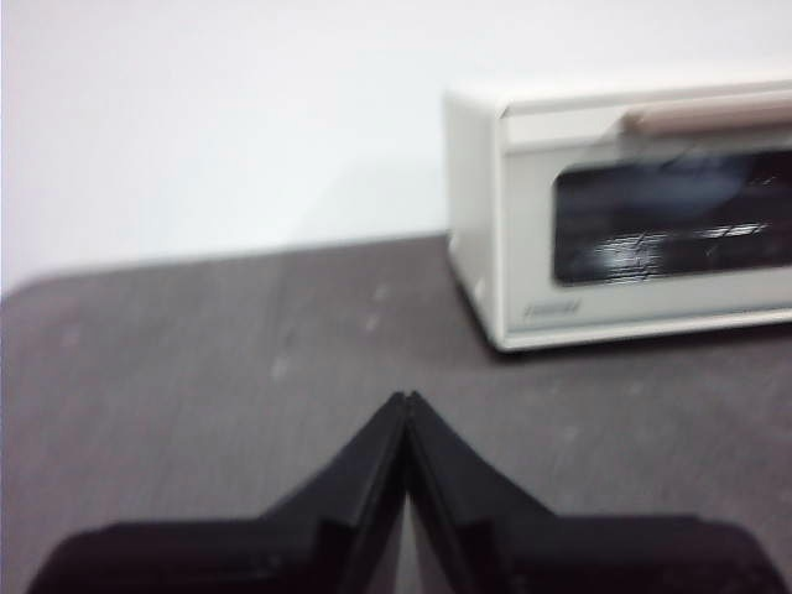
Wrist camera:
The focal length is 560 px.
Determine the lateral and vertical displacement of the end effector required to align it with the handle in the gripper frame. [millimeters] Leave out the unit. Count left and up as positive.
-217, 57
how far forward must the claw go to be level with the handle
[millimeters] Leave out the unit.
251
